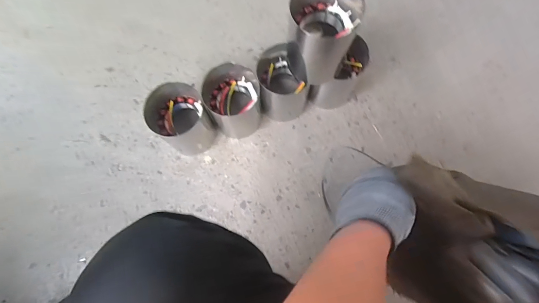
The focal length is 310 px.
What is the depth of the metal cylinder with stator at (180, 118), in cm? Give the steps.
Edge pixels: (160, 84), (195, 155)
Actual span ~ 17.7 cm
Apparent span = sqrt((195 - 160)**2 + (155 - 84)**2) = 79 px
Distance = focal length * actual span / apparent span = 310 * 17.7 / 79 = 69.5 cm
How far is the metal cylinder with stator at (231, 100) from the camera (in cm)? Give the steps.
Edge pixels: (231, 62), (231, 138)
Actual span ~ 17.6 cm
Apparent span = 138 - 62 = 76 px
Distance = focal length * actual span / apparent span = 310 * 17.6 / 76 = 71.8 cm
